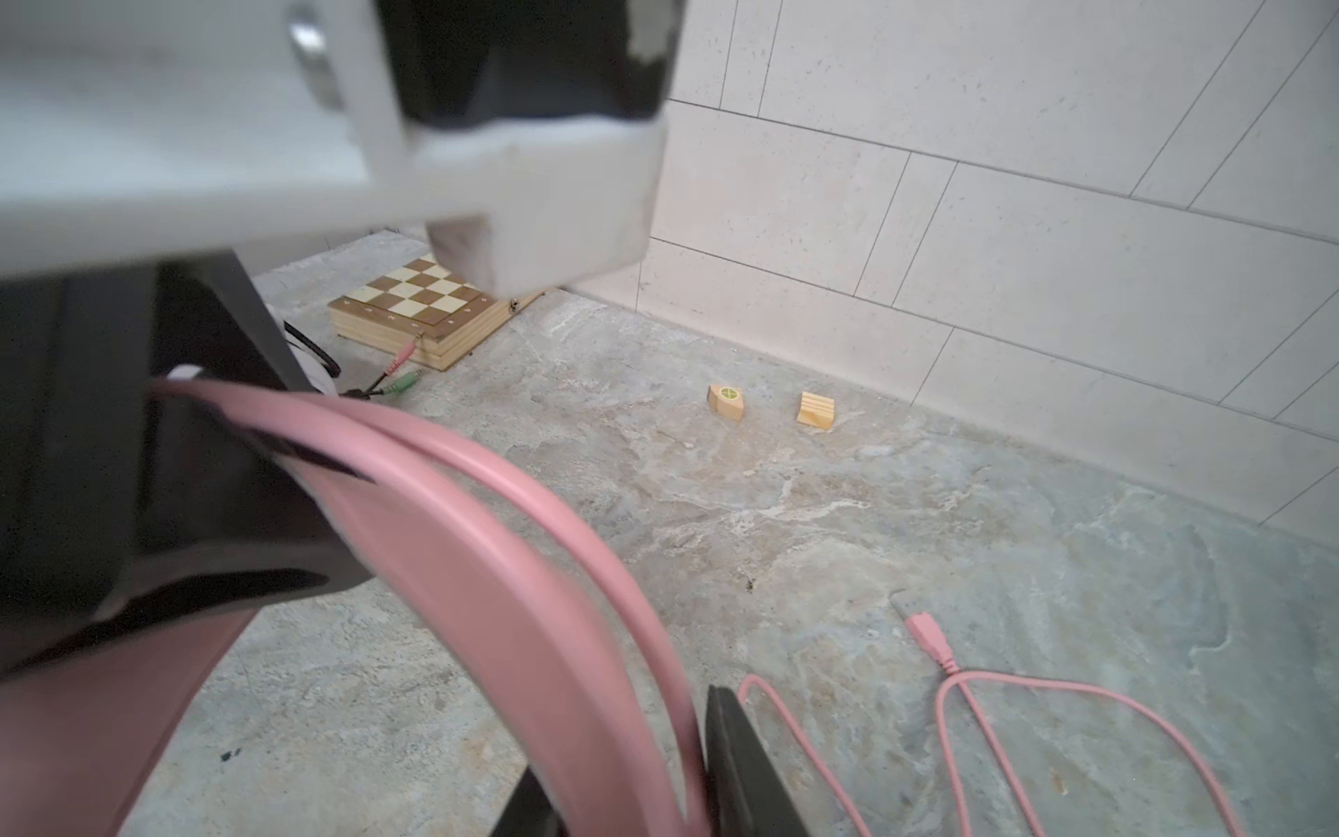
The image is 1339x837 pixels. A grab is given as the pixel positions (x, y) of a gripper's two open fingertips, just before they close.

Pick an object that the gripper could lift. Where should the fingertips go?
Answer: [[695, 397], [752, 413]]

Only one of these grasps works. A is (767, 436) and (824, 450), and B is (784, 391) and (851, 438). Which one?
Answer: B

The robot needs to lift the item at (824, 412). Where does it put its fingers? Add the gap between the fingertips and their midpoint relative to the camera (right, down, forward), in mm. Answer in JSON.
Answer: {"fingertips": [[787, 407], [840, 422]], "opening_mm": 50, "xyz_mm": [158, -30, 441]}

